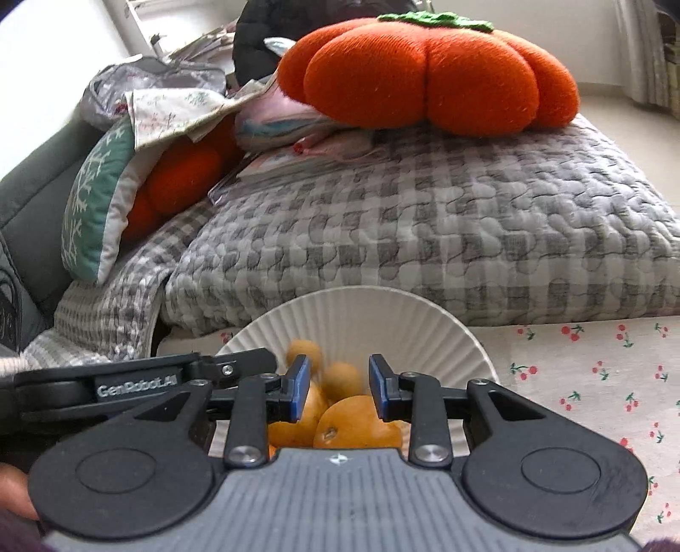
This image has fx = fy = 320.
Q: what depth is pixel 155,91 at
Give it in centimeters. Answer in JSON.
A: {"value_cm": 40.4}
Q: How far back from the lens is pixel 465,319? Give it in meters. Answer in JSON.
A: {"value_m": 0.208}
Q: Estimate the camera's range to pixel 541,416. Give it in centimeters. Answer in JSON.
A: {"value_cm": 6.4}
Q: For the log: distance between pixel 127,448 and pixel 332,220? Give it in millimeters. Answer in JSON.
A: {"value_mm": 232}
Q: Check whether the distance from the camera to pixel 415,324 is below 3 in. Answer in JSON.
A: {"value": false}
